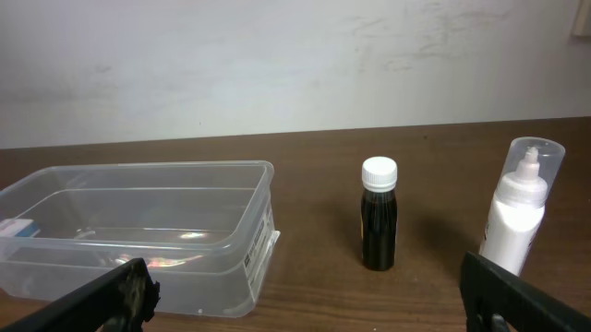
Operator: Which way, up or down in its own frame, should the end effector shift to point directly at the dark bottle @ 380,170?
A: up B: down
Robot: B
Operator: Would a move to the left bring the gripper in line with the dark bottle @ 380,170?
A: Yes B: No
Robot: B
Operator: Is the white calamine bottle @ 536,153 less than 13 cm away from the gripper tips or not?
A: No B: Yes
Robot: A
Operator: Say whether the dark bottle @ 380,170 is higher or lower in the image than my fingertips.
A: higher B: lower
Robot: A
